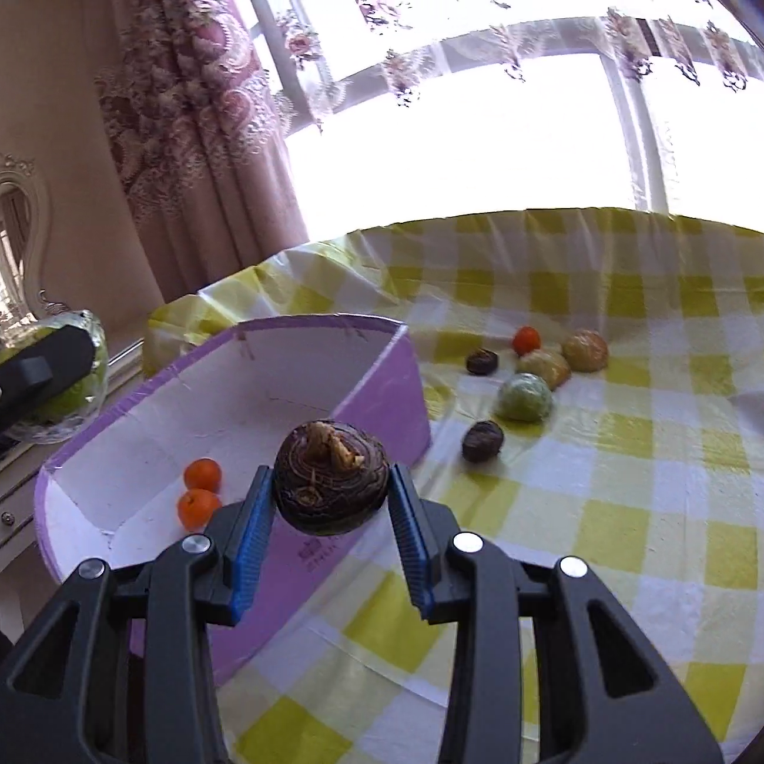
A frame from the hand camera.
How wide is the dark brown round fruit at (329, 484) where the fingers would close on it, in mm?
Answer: 36 millimetres
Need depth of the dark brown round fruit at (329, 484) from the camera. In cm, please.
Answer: 10.5 centimetres
